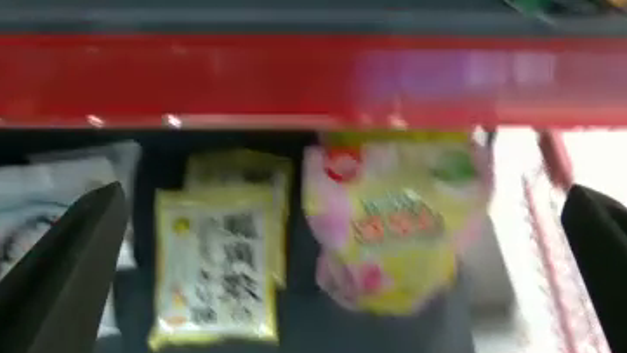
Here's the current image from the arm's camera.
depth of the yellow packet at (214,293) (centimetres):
60
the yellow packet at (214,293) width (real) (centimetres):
12
